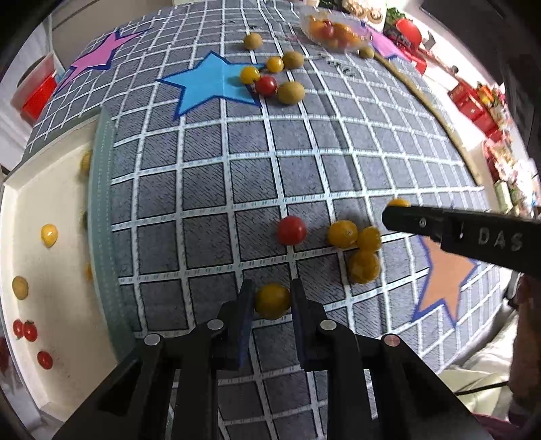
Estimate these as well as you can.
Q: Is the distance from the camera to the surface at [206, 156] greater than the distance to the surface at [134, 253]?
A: Yes
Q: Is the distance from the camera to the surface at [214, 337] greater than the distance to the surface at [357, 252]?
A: No
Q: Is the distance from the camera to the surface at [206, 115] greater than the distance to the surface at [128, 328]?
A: Yes
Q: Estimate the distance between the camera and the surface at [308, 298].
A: Around 14.6 cm
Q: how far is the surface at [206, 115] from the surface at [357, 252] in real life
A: Around 17.8 cm
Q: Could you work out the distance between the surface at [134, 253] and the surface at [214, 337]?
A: Around 10.6 cm
